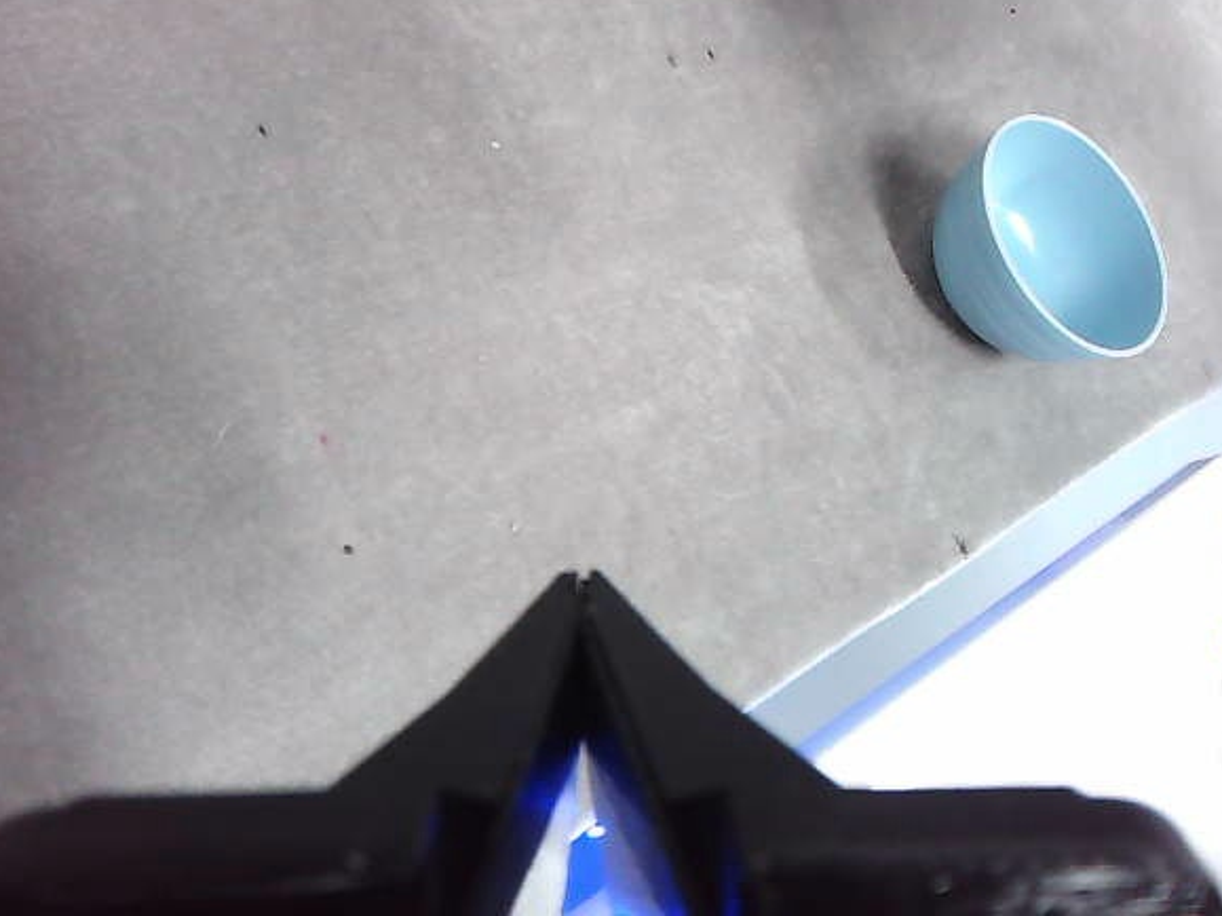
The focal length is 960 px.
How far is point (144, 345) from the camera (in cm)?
29.1
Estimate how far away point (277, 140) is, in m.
0.33
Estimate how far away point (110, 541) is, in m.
0.27
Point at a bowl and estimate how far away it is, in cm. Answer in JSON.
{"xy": [1049, 256], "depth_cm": 49.1}
